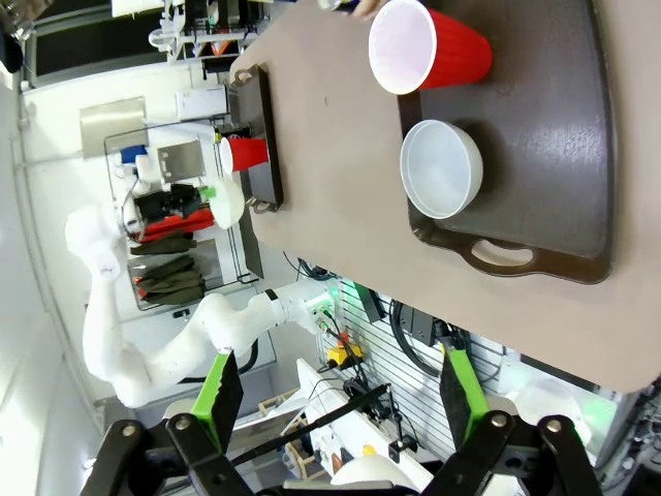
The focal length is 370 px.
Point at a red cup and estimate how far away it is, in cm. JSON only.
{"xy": [242, 154], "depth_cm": 90.6}
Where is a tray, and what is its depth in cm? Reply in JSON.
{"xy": [540, 121], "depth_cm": 32.2}
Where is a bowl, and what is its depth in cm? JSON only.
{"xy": [439, 159], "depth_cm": 45.1}
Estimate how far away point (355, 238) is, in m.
0.70
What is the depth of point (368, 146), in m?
0.59
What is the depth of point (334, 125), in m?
0.66
